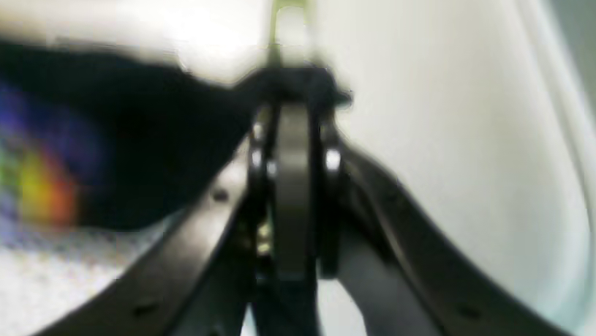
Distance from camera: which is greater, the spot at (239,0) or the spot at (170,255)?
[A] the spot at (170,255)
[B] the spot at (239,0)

B

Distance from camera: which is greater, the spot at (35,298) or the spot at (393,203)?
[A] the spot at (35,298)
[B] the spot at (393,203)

A

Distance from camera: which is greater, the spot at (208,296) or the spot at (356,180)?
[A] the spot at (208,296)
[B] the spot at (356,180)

B

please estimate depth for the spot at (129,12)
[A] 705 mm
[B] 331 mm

A

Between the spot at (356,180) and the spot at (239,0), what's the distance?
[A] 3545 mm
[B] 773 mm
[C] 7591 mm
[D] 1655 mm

B

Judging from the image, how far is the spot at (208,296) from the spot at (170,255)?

10 mm.

